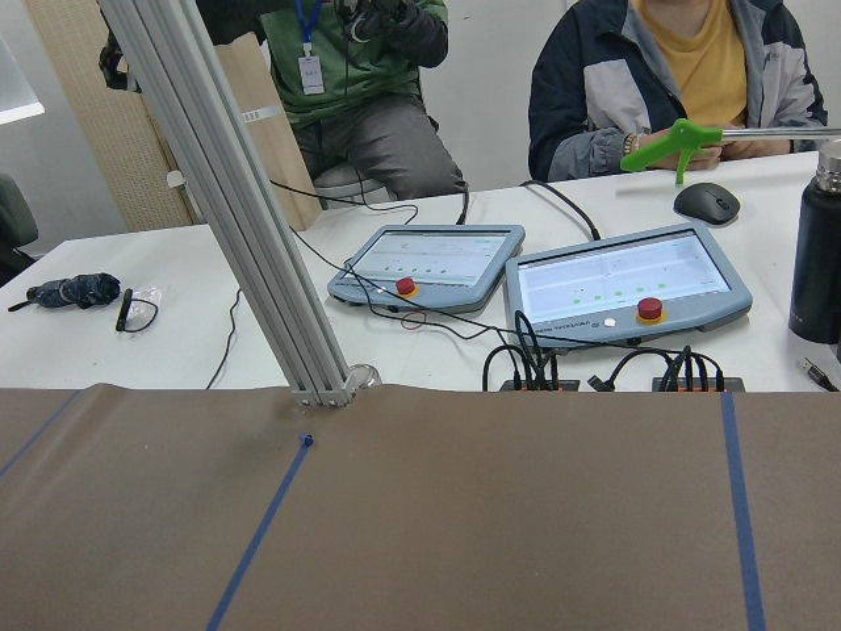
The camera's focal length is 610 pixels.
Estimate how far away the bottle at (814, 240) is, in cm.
69.9
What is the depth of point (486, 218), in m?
1.155
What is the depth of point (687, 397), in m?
0.556
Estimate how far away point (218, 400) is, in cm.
73.4
